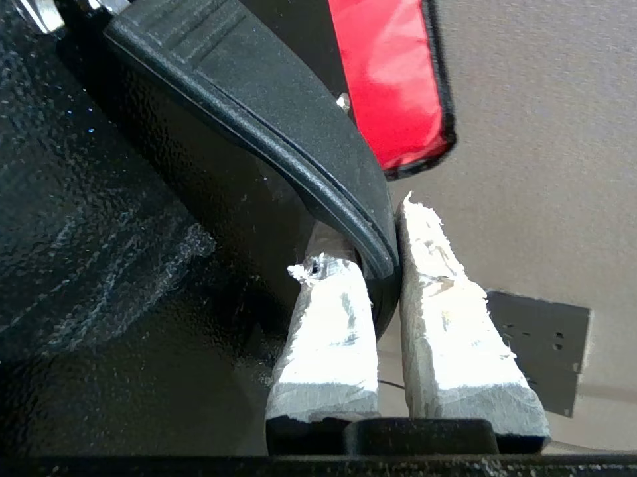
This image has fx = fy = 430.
Question: Tell me which of pixel <551, 36> and pixel <545, 138> sits nearer to the lens.
Answer: pixel <551, 36>

Question: Depth reading at pixel <455, 35>, in centimeters? Leave out the unit.
Answer: 28.1

Question: Tell me which of pixel <507, 91> and pixel <528, 217> sits nearer to the lens.
Answer: pixel <507, 91>

Question: Quick one: depth of pixel <448, 156>, in centimeters? Leave out the unit.
Answer: 33.9

